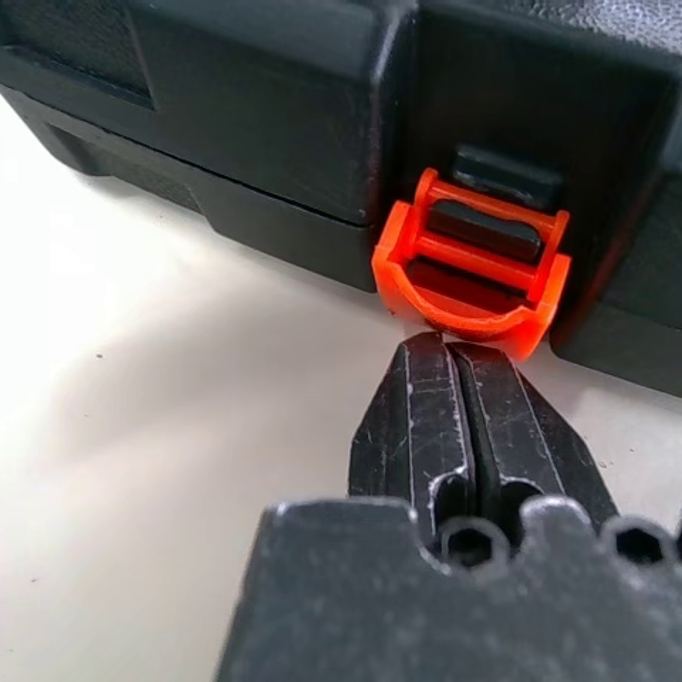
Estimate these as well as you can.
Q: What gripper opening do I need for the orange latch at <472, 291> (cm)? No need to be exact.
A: I'd estimate 3 cm.
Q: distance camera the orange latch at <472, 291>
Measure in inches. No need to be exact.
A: Around 4 in.
